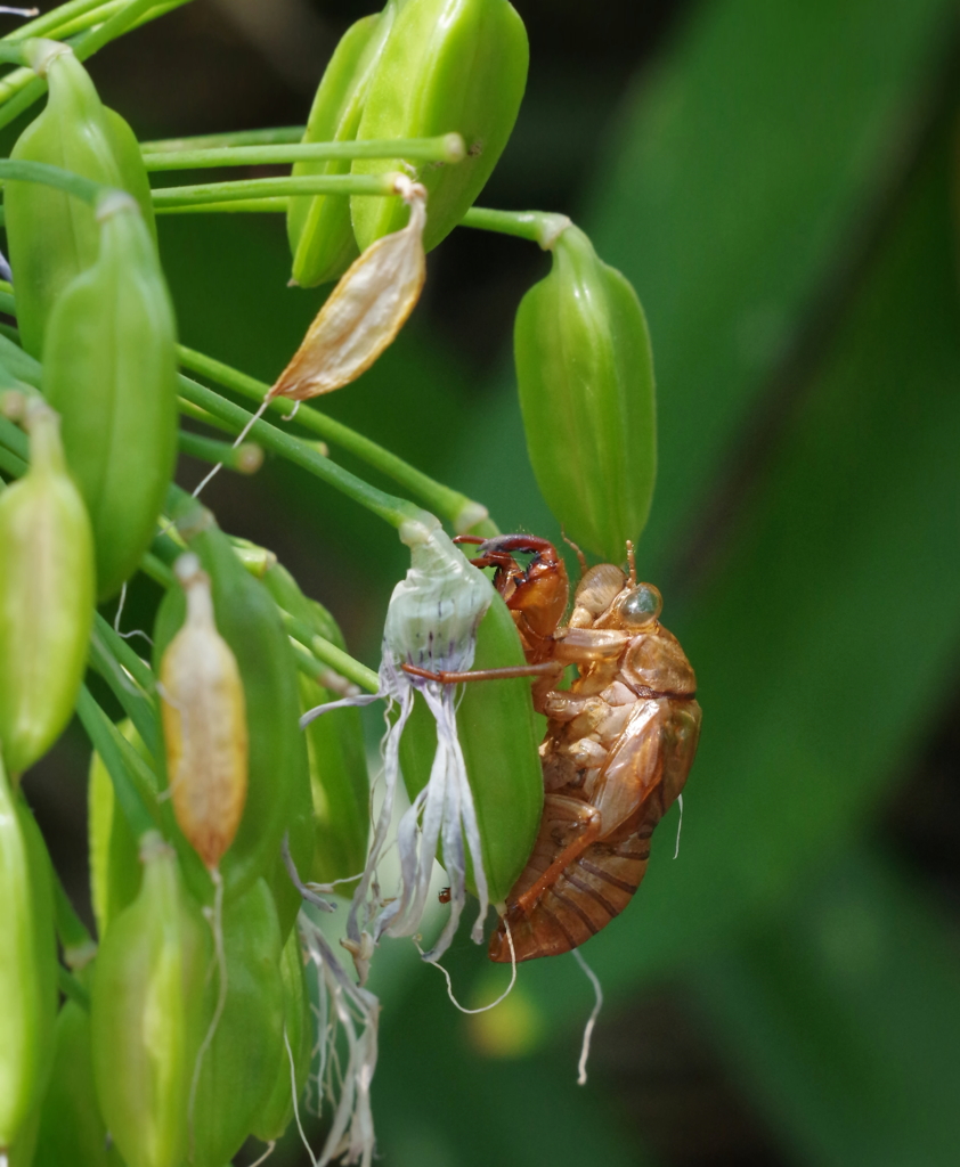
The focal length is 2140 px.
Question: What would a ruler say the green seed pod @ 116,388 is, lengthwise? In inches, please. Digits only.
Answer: 0.8

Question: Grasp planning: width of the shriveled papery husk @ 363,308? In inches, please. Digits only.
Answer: 0.2

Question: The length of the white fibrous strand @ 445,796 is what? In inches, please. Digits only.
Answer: 1.1

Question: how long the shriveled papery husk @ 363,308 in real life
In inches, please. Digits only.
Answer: 0.6

